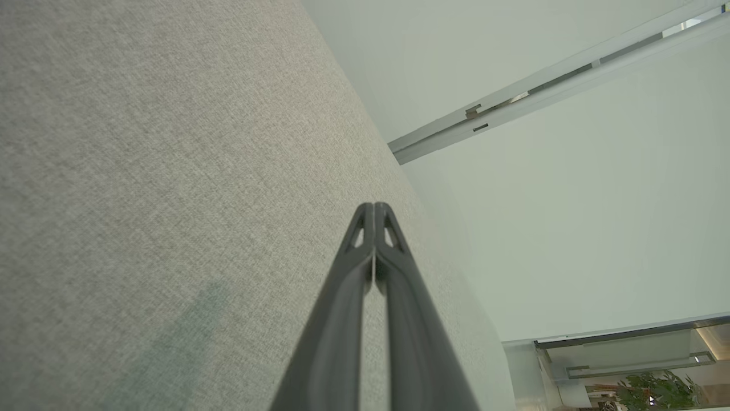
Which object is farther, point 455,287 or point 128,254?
point 455,287

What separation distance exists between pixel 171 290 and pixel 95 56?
11.6 centimetres

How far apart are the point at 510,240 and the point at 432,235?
0.500 m

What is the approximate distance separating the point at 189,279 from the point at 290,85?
0.181 meters

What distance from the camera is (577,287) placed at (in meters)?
0.871

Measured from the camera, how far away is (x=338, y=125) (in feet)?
0.976

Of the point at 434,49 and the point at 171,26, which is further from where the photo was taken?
the point at 434,49

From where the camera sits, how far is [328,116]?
0.942 ft

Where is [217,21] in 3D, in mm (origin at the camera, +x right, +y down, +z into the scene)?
(-109, -126, 197)

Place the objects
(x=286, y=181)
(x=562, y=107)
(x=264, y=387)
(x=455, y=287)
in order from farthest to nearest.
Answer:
(x=562, y=107), (x=455, y=287), (x=286, y=181), (x=264, y=387)

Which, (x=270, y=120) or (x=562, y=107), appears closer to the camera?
(x=270, y=120)

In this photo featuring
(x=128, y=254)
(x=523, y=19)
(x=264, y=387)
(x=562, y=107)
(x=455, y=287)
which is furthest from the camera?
(x=562, y=107)

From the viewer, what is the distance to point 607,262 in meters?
0.791

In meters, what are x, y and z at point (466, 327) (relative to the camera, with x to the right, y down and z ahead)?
(0.152, 0.203, 0.421)

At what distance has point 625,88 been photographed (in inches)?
21.21

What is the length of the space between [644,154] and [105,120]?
0.885 metres

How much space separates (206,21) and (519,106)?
0.616 meters

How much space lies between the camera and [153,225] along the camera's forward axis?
0.125 m

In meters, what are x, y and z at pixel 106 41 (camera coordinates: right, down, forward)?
(-0.129, -0.076, 0.130)

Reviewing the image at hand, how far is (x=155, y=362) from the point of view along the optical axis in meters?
0.112

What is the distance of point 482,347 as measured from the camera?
46.8 cm

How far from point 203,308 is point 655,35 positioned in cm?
78.5

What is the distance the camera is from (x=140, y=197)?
4.88 inches
